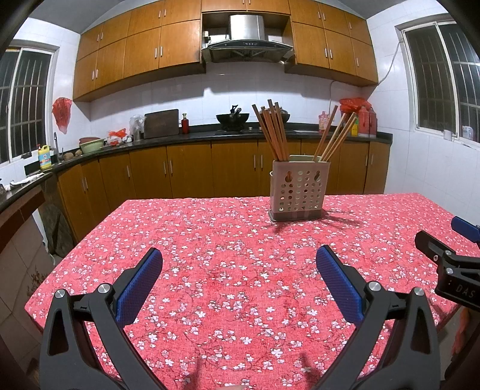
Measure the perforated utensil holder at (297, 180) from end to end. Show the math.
True size ~ 15.6 cm
Opposite edges: (298, 220), (300, 155)
Size in pixels = sqrt((300 - 298)**2 + (220 - 155)**2) = 65 px
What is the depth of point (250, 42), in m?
1.25
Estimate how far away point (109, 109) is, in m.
1.73
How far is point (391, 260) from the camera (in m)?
0.25
